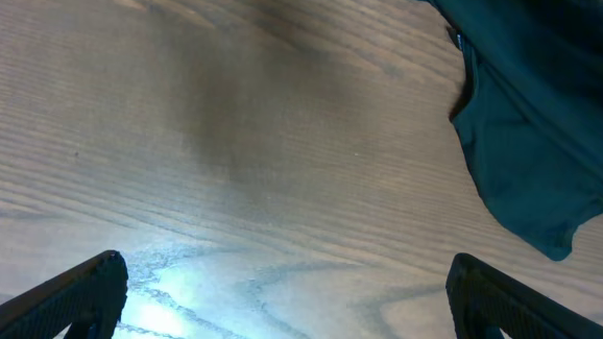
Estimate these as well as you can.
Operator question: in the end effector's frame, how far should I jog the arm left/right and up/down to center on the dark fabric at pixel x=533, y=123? right by 26.4 cm, down by 5.6 cm
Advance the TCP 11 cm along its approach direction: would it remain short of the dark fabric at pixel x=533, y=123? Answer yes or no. yes
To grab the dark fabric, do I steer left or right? right
